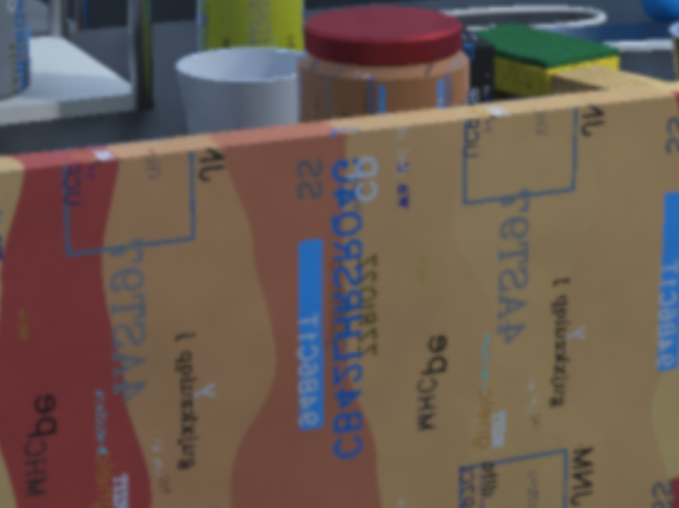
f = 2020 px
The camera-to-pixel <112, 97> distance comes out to 1.4 meters.
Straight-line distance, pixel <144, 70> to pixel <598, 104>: 0.6 meters.
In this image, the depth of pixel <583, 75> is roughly 1.4 meters.
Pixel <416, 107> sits 1.0 meters from the camera.
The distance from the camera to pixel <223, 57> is 1.2 meters.
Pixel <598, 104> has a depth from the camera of 0.8 meters.
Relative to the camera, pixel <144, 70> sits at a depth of 1.4 meters.
